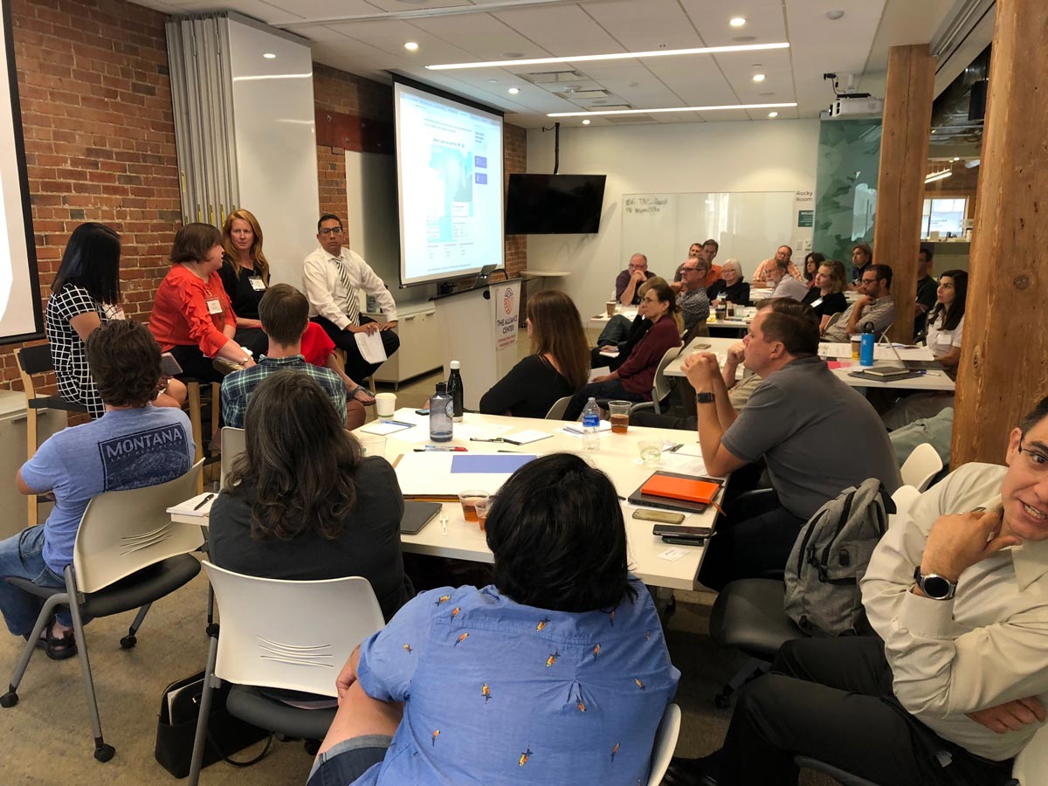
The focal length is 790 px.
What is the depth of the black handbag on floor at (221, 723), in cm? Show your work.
Opposite edges: (155, 735), (269, 735)
True span ≈ 31.9 cm
Span in the image = 269 - 155 = 114 px
Distance = focal length * true span / span in the image = 790 * 31.9 / 114 = 221.1 cm
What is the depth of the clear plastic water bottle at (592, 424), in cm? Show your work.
Opposite edges: (590, 397), (592, 451)
True span ≈ 20.7 cm
Span in the image = sqrt((592 - 590)^2 + (451 - 397)^2) = 54 px
Distance = focal length * true span / span in the image = 790 * 20.7 / 54 = 302.8 cm
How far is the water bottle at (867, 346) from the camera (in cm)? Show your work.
Opposite edges: (869, 321), (866, 366)
True span ≈ 26.9 cm
Span in the image = sqrt((869 - 866)^2 + (366 - 321)^2) = 45 px
Distance = focal length * true span / span in the image = 790 * 26.9 / 45 = 472.2 cm
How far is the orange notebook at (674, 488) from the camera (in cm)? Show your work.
Opposite edges: (644, 482), (717, 493)
True span ≈ 22.1 cm
Span in the image = sqrt((717 - 644)^2 + (493 - 482)^2) = 74 px
Distance = focal length * true span / span in the image = 790 * 22.1 / 74 = 235.9 cm
